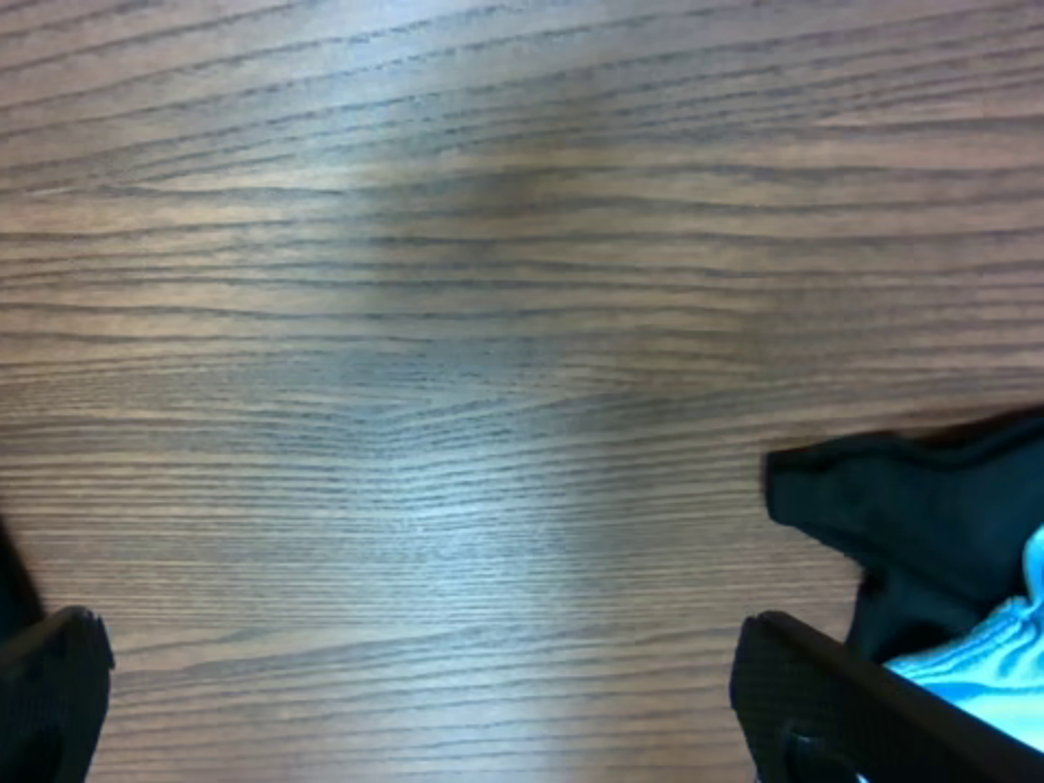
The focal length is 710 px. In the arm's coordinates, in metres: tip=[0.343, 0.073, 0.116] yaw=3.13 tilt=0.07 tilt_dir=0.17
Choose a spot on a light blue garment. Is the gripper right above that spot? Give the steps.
Light blue garment: pixel (1027, 673)
Where the gripper would land: (451, 327)
Offset right in the image ≈ 0.187 m
Offset up in the image ≈ -0.107 m
Image right, in the arm's axes = (cos(yaw), sin(yaw)) = (cos(3.13), sin(3.13)) = (-1.000, 0.012)
Image up, in the arm's axes = (-sin(yaw), cos(yaw)) = (-0.012, -1.000)
Move = offset right × image right + offset up × image up = 0.187 × (-1.000, 0.012) + (-0.107) × (-0.012, -1.000) = (-0.186, 0.109) m
Target = tip + move = (0.343, 0.073) + (-0.186, 0.109) = (0.157, 0.182) m
Length of the move = √((-0.186)² + 0.109²) = 0.216 m
Lined up (within 0.02 m)? 0.216 ≥ 0.02, so no
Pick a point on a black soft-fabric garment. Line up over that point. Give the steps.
Black soft-fabric garment: pixel (931, 507)
Where the gripper would land: (451, 327)
Offset right in the image ≈ 0.143 m
Offset up in the image ≈ -0.047 m
Image right, in the arm's axes = (cos(yaw), sin(yaw)) = (cos(3.13), sin(3.13)) = (-1.000, 0.012)
Image up, in the arm's axes = (-sin(yaw), cos(yaw)) = (-0.012, -1.000)
Move = offset right × image right + offset up × image up = 0.143 × (-1.000, 0.012) + (-0.047) × (-0.012, -1.000) = (-0.142, 0.049) m
Target = tip + move = (0.343, 0.073) + (-0.142, 0.049) = (0.201, 0.122) m
Length of the move = √((-0.142)² + 0.049²) = 0.150 m
Lined up already (within 0.02 m)? 0.150 ≥ 0.02, so no
